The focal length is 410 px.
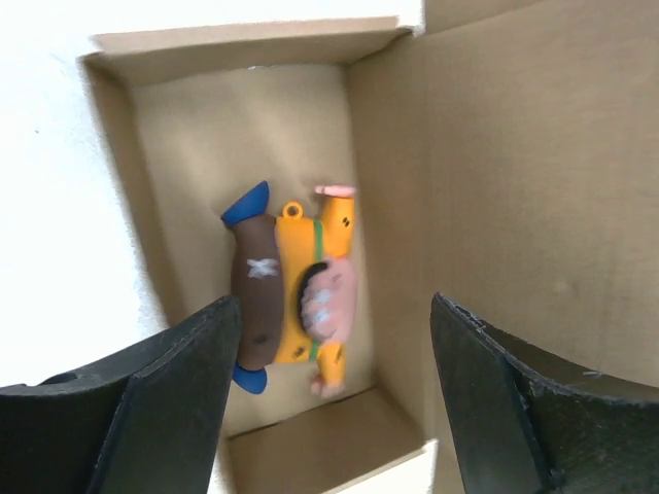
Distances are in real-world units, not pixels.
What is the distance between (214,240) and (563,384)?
5.84 inches

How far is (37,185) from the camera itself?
0.15 meters

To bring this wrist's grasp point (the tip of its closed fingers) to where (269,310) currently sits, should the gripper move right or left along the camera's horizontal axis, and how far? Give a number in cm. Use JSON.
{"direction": "left", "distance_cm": 2.6}

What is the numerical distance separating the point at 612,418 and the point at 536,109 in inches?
3.11

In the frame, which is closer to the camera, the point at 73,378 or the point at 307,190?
the point at 73,378

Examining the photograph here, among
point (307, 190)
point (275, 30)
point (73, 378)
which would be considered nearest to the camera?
point (73, 378)

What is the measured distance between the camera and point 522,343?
9.6 cm

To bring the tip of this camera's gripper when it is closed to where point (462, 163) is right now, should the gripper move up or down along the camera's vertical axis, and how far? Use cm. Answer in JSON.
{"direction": "up", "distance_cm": 4.7}

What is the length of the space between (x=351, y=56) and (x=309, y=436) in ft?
0.58

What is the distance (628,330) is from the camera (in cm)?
9.5

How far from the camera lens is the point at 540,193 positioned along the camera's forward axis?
107mm

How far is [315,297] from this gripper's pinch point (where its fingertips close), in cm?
2.1

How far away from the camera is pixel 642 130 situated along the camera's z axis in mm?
83

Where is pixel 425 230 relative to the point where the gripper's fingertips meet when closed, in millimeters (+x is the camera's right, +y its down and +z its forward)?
(35, -27, 4)

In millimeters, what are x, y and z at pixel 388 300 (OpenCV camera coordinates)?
(24, 22, 194)

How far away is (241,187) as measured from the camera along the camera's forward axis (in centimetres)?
17.8

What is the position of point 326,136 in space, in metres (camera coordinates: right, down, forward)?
(-0.005, -0.054, 0.185)

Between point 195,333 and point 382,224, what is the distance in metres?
0.10

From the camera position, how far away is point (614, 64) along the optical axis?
3.33 inches

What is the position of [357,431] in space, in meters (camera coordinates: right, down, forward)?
(0.010, 0.089, 0.202)

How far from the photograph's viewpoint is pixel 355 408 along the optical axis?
0.22 meters

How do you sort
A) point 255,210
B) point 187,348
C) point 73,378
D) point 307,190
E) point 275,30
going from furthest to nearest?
point 307,190, point 255,210, point 275,30, point 187,348, point 73,378

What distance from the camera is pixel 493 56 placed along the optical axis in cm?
10.9

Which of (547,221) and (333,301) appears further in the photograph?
(333,301)

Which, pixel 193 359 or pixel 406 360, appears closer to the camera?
pixel 193 359

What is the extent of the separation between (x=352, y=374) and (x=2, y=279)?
167 mm
